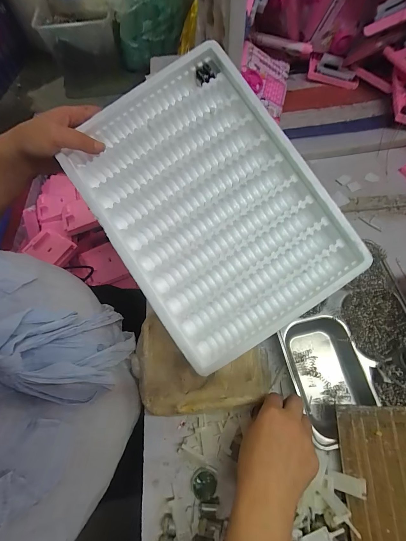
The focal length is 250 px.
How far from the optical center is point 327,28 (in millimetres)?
580

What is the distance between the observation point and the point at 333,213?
304 mm

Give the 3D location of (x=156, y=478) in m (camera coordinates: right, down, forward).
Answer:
(-0.063, 0.291, 0.352)

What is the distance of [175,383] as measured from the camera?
381mm

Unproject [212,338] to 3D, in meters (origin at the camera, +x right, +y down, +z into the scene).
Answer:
(0.013, 0.091, 0.337)

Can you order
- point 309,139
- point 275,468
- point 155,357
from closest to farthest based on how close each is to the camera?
1. point 275,468
2. point 155,357
3. point 309,139

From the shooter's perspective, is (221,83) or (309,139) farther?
(309,139)

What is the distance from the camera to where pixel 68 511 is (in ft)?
0.631

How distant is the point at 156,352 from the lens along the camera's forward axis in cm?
39.4

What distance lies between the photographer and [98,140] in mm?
348

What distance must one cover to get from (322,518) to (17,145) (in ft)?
1.921

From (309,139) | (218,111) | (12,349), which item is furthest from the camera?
(309,139)

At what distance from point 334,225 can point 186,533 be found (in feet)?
1.412

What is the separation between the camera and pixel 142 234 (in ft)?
1.155

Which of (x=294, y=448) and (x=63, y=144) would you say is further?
(x=63, y=144)

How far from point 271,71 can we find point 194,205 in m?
0.463

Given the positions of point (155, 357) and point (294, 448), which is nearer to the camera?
point (294, 448)

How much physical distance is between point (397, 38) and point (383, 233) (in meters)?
0.419

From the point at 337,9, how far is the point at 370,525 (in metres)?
0.891

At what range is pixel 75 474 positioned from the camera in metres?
0.206

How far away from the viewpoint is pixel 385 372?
1.176 feet

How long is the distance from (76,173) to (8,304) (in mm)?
194

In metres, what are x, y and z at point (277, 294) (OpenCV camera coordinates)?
(0.100, 0.032, 0.330)
